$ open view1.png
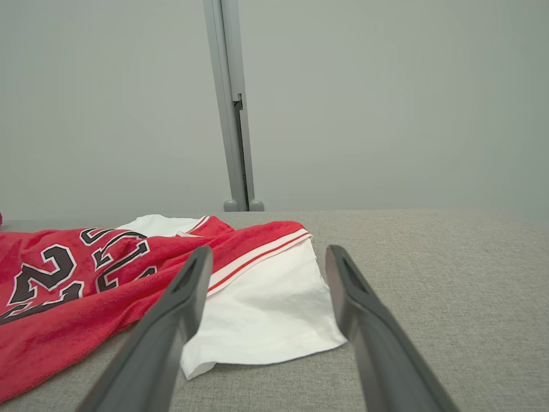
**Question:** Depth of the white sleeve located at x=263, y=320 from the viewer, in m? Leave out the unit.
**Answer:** 0.216

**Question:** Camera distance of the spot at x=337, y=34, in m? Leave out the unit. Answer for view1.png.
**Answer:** 0.608

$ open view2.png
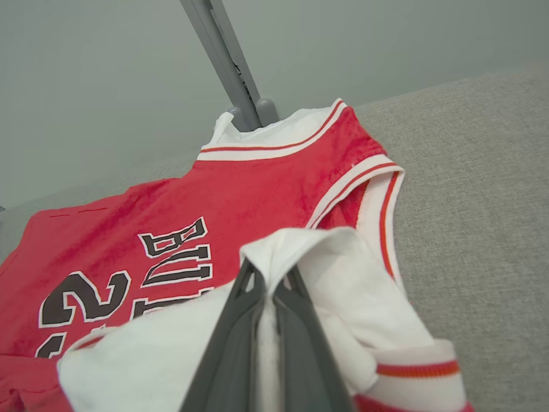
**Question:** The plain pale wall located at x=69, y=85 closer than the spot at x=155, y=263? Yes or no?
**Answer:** No

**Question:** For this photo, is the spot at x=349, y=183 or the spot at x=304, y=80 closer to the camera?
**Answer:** spot at x=349, y=183

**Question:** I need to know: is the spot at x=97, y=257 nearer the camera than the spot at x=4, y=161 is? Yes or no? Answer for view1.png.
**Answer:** Yes

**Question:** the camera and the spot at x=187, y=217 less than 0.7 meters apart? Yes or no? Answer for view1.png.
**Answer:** Yes

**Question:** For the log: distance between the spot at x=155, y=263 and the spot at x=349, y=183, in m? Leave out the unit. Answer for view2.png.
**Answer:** 0.156

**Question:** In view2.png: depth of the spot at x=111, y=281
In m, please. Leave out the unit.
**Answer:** 0.215

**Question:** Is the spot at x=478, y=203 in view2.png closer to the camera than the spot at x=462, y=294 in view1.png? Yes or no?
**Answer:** Yes

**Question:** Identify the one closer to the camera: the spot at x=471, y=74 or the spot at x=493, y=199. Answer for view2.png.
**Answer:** spot at x=493, y=199

